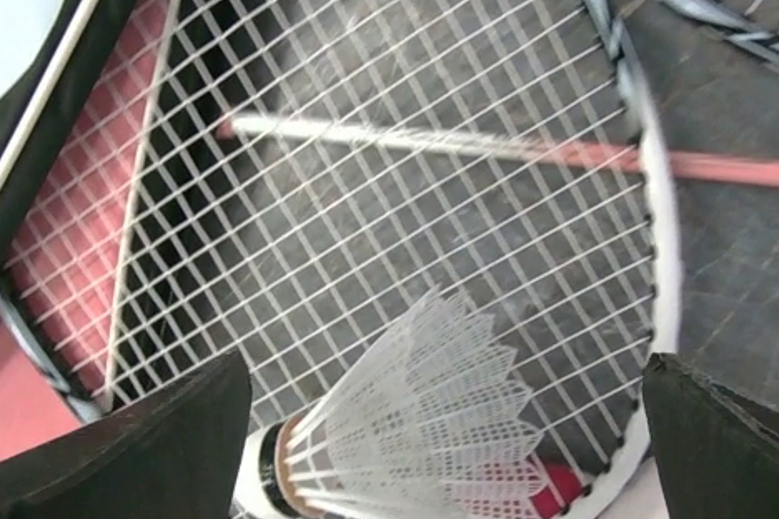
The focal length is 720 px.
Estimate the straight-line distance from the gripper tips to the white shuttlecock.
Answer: 4.7 centimeters
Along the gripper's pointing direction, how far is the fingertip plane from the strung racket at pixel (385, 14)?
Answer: 10.6 centimeters
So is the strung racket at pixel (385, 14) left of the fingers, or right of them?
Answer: left
